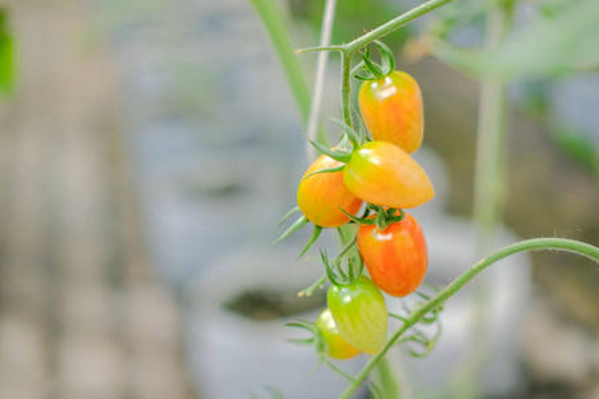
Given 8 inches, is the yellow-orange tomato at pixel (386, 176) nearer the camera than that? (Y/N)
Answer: N
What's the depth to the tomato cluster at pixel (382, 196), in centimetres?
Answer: The z-distance from the camera to the tomato cluster at pixel (382, 196) is 41.3 centimetres.
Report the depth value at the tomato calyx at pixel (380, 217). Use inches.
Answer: The tomato calyx at pixel (380, 217) lies at roughly 17.1 inches from the camera.
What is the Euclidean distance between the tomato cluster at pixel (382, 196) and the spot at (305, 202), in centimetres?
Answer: The distance separating the tomato cluster at pixel (382, 196) and the spot at (305, 202) is roughly 3.5 centimetres.
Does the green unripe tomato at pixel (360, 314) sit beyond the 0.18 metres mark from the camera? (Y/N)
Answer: Y
